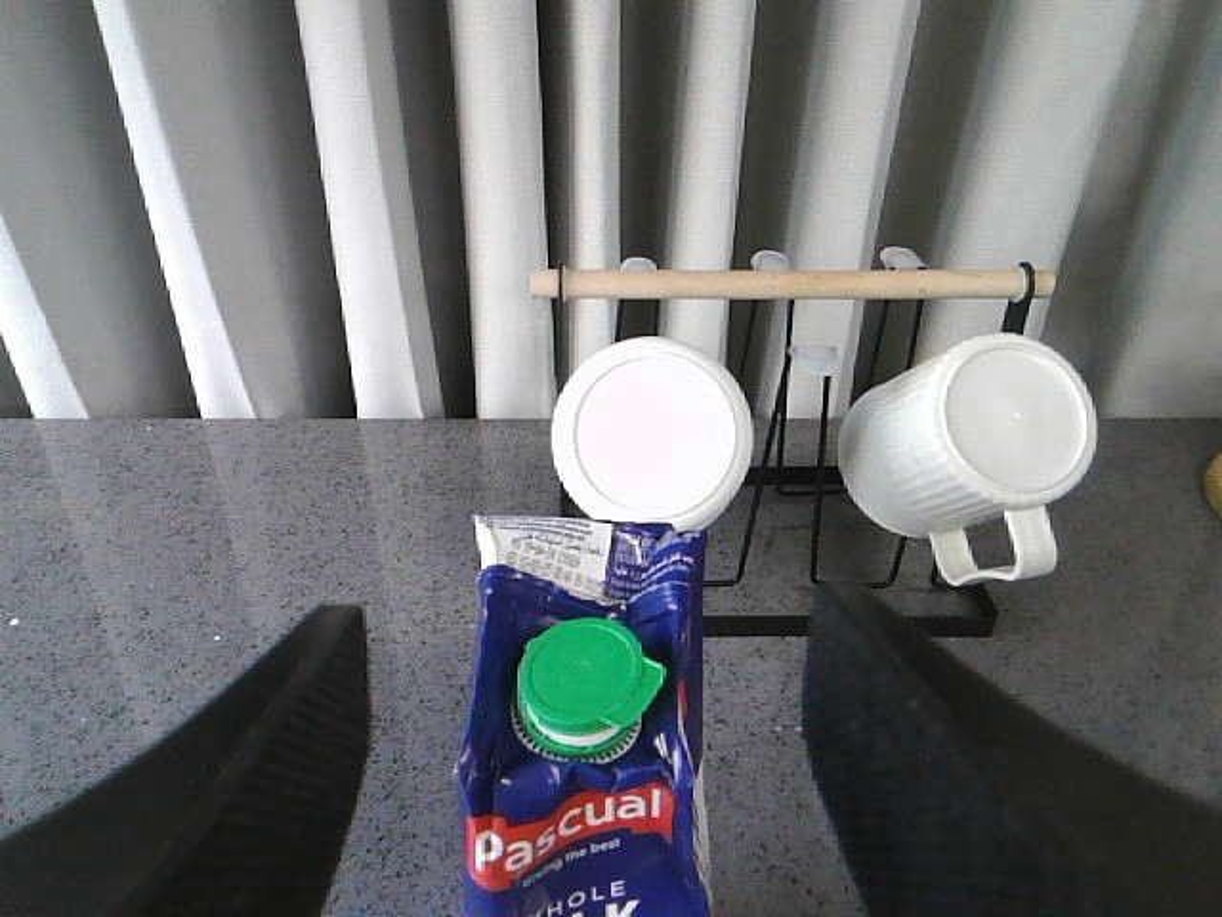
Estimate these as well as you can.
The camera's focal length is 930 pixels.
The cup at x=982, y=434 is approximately 11 centimeters in width.
